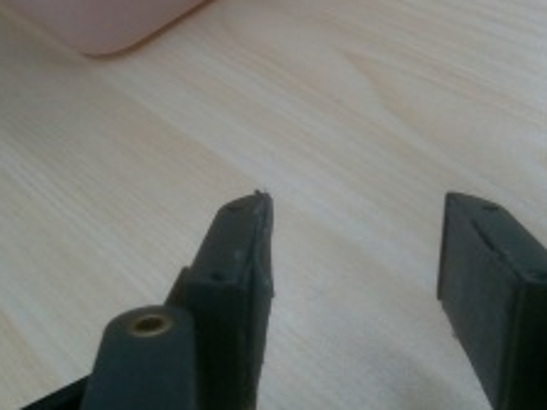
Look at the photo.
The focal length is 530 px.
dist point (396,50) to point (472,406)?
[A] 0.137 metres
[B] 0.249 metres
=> A
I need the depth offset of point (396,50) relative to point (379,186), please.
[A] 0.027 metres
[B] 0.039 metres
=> B
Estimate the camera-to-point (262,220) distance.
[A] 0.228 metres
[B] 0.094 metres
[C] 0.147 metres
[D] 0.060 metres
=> B
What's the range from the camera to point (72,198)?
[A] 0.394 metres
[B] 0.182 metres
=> B
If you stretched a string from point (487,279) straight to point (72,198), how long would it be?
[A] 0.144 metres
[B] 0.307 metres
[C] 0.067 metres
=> A
